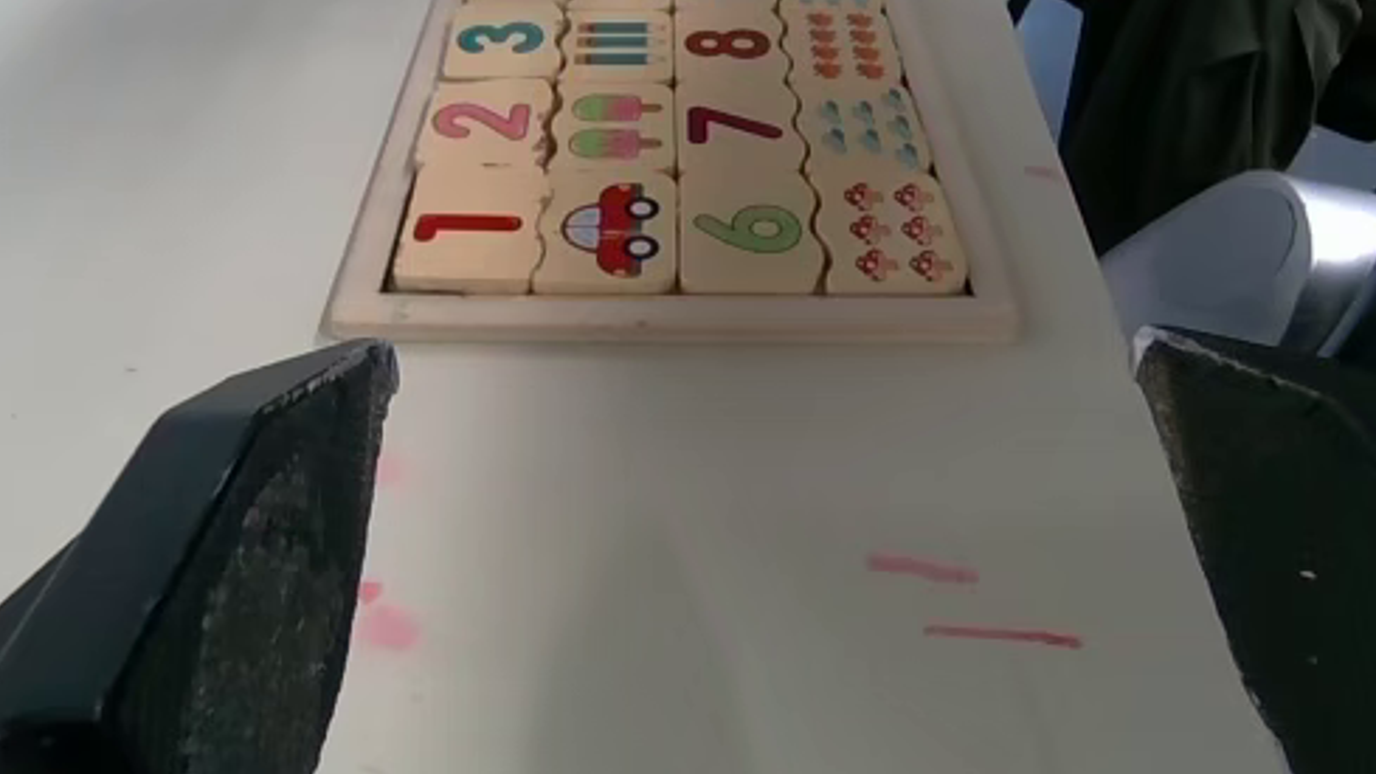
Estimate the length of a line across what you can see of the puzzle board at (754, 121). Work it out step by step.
Real span ≈ 13.5 cm
Edges: (392, 121), (955, 121)
Span in pixels = 955 - 392 = 563 px
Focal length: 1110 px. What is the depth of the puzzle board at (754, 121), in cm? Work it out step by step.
Depth = focal length × real span / span in pixels = 1110 × 13.5 / 563 = 26.6 cm
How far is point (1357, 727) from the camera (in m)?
0.073
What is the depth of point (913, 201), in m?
0.242
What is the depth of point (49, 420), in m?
0.195
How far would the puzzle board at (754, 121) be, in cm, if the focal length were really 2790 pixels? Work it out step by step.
Depth = focal length × real span / span in pixels = 2790 × 13.5 / 563 = 66.9 cm
